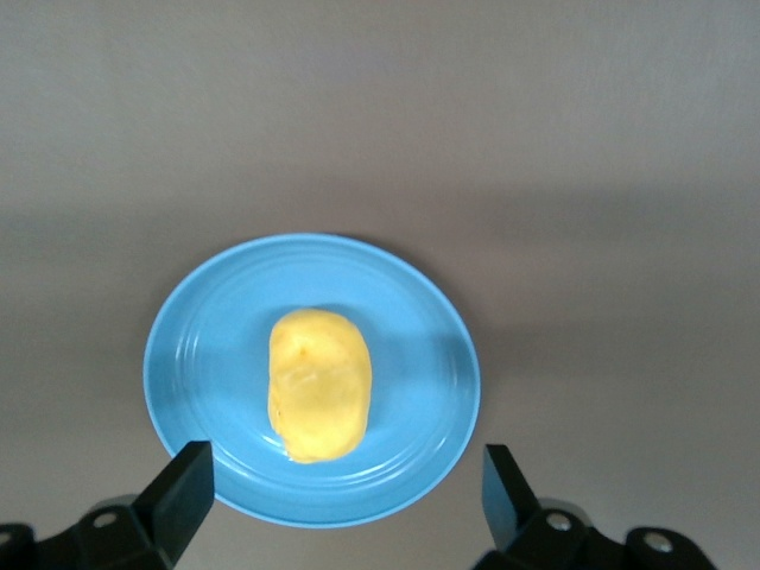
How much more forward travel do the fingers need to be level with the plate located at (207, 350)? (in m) Approx. 0.118 m
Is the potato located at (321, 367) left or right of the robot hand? Left
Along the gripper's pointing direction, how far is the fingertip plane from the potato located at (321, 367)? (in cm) Approx. 7.9 cm
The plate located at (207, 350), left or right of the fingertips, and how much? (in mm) 95 mm left
